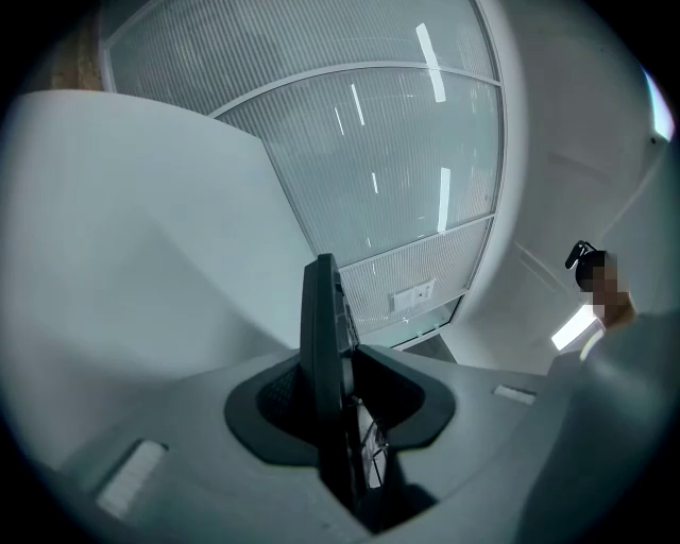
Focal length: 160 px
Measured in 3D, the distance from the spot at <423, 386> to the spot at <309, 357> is 0.06 m.
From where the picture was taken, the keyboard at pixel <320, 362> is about 0.08 m away.
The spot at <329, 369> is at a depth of 0.07 m.
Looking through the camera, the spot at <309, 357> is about 0.08 m away.
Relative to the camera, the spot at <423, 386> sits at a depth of 0.05 m.
